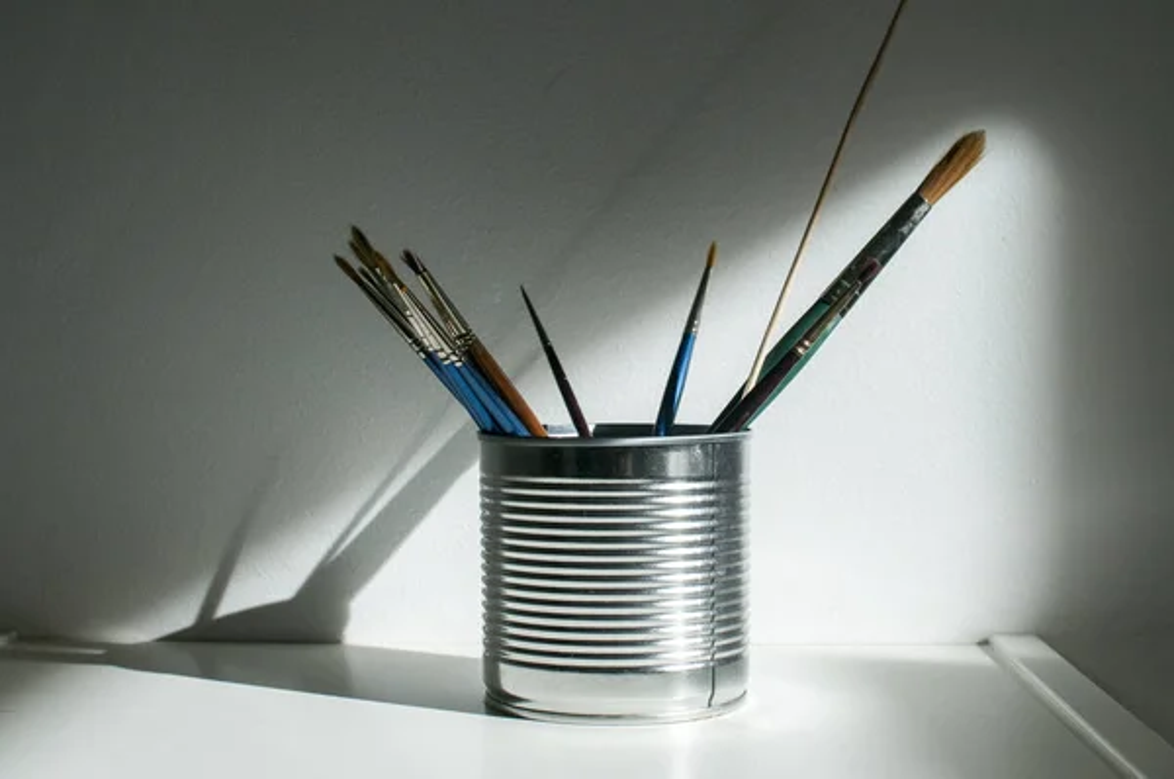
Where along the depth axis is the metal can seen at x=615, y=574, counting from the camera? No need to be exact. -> Approximately 35 inches.
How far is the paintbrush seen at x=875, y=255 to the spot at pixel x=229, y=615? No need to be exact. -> I get 13 inches.
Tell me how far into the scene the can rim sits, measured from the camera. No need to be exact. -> It's 36 inches away.
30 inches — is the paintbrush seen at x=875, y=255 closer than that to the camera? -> Nope
